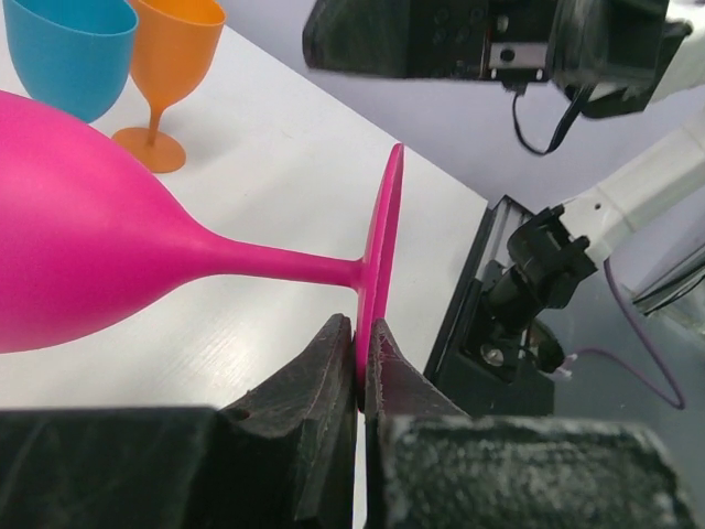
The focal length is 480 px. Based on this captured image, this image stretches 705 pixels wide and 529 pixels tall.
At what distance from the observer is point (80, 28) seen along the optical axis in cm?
38.7

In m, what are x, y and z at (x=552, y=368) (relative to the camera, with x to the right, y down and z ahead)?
(0.244, 0.127, 0.568)

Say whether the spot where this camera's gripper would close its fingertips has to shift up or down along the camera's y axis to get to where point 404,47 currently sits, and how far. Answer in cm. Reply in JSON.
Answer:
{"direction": "up", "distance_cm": 11.5}

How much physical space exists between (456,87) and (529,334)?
41.2 centimetres

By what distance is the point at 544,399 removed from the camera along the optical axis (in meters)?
0.526

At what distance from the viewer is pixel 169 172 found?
52.1 centimetres

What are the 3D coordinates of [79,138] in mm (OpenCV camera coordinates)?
(-74, -34, 133)

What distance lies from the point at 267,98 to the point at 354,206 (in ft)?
0.744

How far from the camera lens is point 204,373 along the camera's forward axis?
1.262 feet

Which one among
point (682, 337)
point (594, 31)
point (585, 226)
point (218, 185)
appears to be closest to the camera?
point (594, 31)

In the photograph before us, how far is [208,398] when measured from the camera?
1.219 ft

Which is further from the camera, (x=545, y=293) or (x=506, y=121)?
(x=506, y=121)

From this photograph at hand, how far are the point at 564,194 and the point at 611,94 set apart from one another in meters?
0.540

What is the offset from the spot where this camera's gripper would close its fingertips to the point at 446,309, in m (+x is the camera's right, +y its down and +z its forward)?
(0.110, 0.035, 0.417)

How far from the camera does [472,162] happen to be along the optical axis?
81.8 centimetres

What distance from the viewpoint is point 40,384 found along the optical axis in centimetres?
33.0

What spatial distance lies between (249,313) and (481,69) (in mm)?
305

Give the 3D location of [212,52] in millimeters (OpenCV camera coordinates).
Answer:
(-129, -196, 449)

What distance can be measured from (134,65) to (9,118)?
354 millimetres

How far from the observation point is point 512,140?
77.0cm

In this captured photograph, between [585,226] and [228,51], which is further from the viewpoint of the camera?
[228,51]

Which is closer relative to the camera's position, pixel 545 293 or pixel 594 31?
pixel 594 31

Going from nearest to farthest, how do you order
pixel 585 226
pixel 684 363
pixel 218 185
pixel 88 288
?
pixel 88 288
pixel 585 226
pixel 218 185
pixel 684 363

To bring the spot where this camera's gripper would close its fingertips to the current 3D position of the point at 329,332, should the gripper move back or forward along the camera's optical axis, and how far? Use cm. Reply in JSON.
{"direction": "back", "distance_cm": 2.4}

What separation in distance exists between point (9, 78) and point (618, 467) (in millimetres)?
644

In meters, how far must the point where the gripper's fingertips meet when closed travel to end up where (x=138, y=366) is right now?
0.278

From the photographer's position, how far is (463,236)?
2.273 ft
